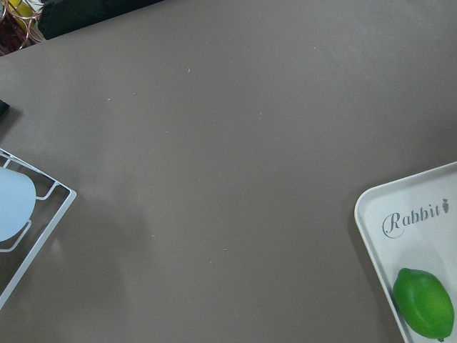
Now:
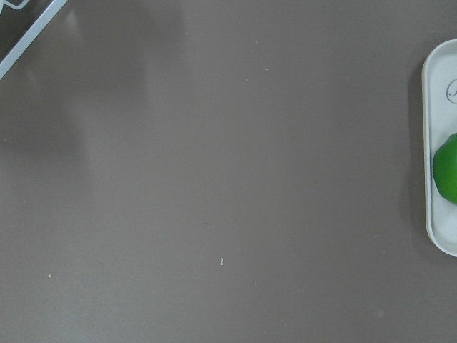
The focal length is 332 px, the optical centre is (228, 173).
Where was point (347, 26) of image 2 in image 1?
[281, 198]
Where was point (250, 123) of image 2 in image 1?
[222, 302]
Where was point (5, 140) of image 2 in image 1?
out of view
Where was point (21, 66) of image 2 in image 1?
[15, 300]
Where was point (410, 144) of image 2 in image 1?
[369, 284]
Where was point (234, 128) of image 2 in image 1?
[209, 310]
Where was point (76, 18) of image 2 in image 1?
[59, 246]
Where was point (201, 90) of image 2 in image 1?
[173, 282]
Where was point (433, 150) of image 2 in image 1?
[391, 284]
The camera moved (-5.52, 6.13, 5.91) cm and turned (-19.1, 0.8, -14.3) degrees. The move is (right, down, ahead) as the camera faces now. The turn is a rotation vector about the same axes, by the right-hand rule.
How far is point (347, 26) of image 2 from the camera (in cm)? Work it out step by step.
Match in image 1: (281, 198)
Lens distortion: small
Corrected for the turn = (281, 198) rotated by (19.1, -0.8, 14.3) degrees = (284, 99)
Shift in y = 99 − 26 = 73 px
Pixels from centre = 99 − 173 = -74 px
Depth = (focal length × move down − pixels from centre × move ahead) / shift = (332 × 6.13 − (-74) × 5.91) / 73 = (2035.16 − (-437.34)) / 73 = 2472.5 / 73 = 33.9 cm
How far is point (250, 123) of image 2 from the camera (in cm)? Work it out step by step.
Match in image 1: (222, 302)
Lens distortion: small
Corrected for the turn = (222, 302) rotated by (19.1, -0.8, 14.3) degrees = (202, 181)
Shift in y = 181 − 123 = 58 px
Pixels from centre = 181 − 173 = 8 px
Depth = (focal length × move down − pixels from centre × move ahead) / shift = (332 × 6.13 − 8 × 5.91) / 58 = (2035.16 − 47.28) / 58 = 1987.88 / 58 = 34.3 cm
